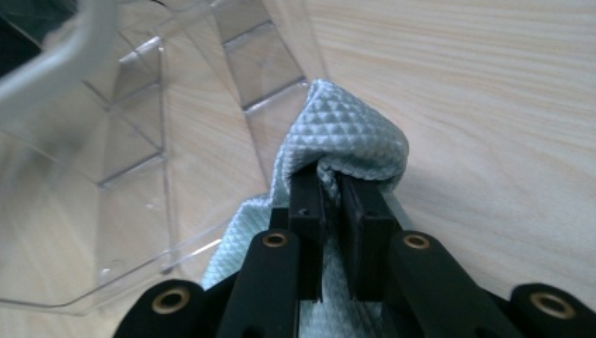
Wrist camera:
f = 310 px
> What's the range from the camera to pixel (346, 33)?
~195 mm
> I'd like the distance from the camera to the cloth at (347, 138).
~88 mm
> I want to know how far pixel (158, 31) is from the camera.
~299 mm
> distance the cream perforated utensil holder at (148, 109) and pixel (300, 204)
Can't see any cream perforated utensil holder
